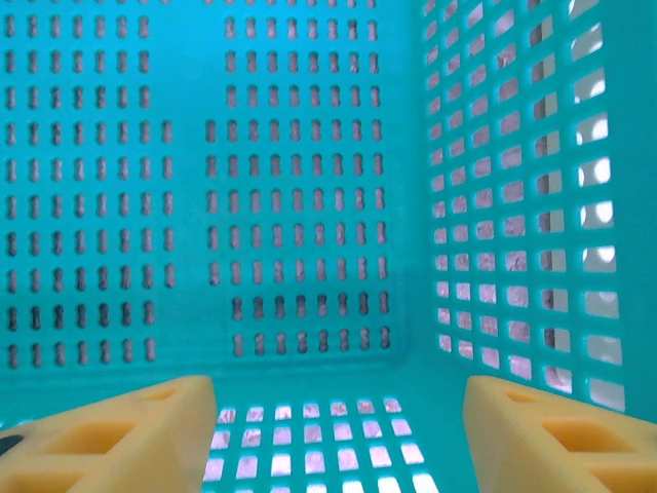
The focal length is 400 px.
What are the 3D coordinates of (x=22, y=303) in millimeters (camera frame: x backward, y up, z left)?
(-162, -23, 127)

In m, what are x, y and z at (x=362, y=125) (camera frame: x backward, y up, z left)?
(-0.176, 0.053, -0.013)

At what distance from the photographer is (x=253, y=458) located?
0.13 metres

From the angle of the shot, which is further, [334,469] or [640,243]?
[334,469]

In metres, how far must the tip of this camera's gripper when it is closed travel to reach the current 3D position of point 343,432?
0.06

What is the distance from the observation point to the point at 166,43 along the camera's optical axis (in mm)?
170

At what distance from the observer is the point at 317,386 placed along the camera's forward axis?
0.17 m

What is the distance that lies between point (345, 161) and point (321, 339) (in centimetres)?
7.8

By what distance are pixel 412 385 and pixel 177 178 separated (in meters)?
0.13

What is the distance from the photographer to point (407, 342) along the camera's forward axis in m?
0.17

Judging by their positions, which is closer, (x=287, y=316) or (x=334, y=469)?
(x=334, y=469)

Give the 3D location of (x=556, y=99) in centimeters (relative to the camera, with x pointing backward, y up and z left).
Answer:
(-10.6, 3.9, -6.0)

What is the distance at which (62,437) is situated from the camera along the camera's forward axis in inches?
2.56

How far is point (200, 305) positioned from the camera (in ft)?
0.55

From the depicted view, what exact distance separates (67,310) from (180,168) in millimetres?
74

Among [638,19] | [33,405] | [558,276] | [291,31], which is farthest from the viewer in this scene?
[291,31]

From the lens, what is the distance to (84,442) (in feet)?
0.23

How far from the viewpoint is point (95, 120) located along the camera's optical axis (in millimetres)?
166

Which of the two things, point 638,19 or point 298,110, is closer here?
point 638,19

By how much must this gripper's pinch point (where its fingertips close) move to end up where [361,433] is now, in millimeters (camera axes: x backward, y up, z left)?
(-47, -30, -9)

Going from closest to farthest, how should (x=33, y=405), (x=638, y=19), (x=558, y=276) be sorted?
(x=638, y=19) < (x=558, y=276) < (x=33, y=405)

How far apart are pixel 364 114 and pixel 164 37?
92mm

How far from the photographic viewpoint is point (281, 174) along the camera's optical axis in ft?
0.56

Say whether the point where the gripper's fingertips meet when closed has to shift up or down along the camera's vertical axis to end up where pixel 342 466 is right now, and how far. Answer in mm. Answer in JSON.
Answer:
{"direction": "down", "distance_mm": 35}

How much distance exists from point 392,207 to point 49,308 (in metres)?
0.15

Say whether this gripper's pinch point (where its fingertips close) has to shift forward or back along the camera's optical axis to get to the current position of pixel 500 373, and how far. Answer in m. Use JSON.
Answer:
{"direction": "forward", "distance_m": 0.036}

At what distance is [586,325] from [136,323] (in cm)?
16.0
